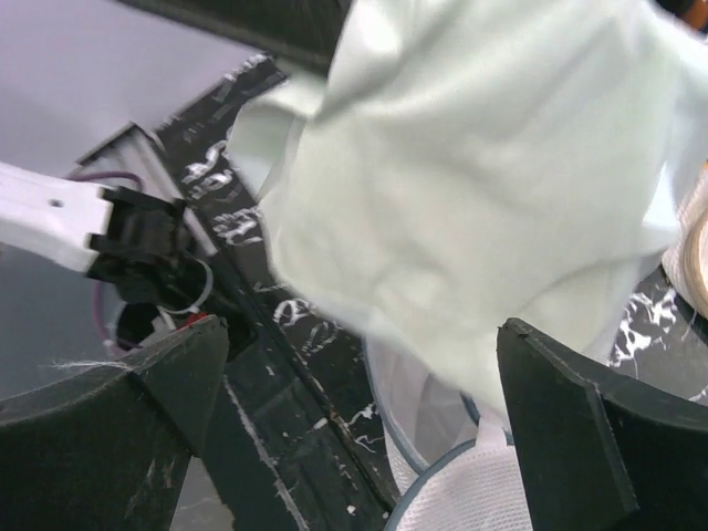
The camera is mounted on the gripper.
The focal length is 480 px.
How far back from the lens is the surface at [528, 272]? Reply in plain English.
The distance from the camera to the surface at [528, 272] is 15.0 cm.
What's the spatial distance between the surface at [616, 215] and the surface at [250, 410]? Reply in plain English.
The surface at [250, 410] lies at a distance from the surface at [616, 215] of about 40.3 cm.
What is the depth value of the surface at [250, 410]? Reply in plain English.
From where the picture was taken, the surface at [250, 410] is about 46.5 cm away.
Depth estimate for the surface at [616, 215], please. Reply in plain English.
The surface at [616, 215] has a depth from the camera of 13.9 cm.
